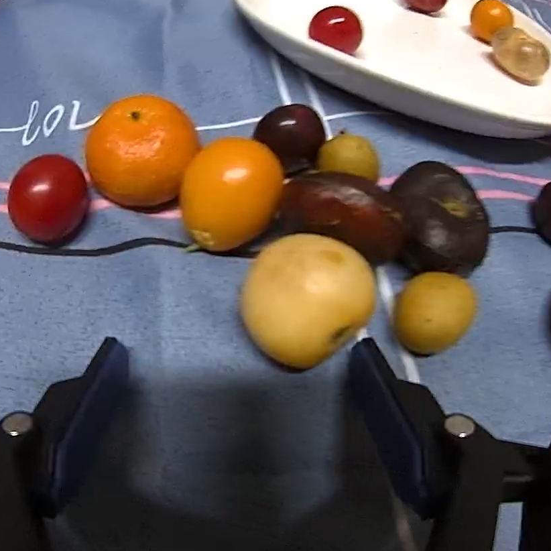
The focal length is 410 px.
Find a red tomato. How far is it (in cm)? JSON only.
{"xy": [48, 198], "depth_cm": 13.3}
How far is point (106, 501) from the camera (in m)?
0.093
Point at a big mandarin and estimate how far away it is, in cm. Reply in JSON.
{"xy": [142, 149], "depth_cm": 13.9}
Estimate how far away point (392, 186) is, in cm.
14.4
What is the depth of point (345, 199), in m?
0.116
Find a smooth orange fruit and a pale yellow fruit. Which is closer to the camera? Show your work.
Smooth orange fruit: at (231, 193), depth ≈ 12.8 cm
Pale yellow fruit: at (308, 309), depth ≈ 10.4 cm
Compare the depths: 10.4 < 12.8
Closer: pale yellow fruit
